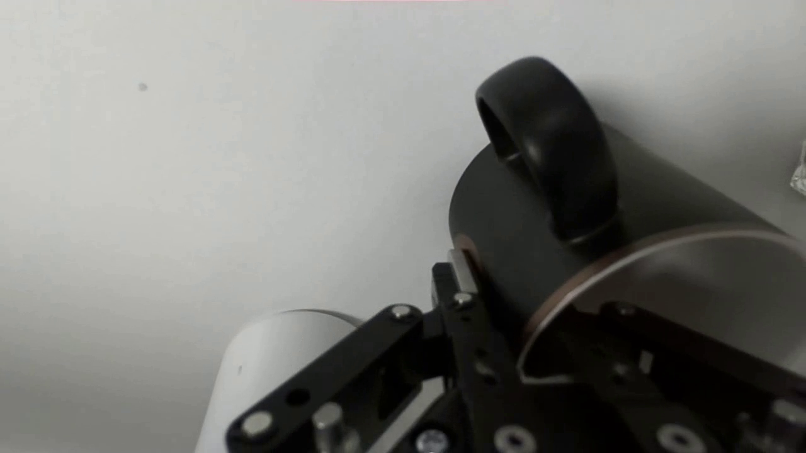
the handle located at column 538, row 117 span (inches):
1.8
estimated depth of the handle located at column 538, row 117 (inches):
4.1
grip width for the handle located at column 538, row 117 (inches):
0.8
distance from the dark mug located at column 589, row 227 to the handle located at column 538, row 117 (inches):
1.2
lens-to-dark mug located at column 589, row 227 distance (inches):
4.5
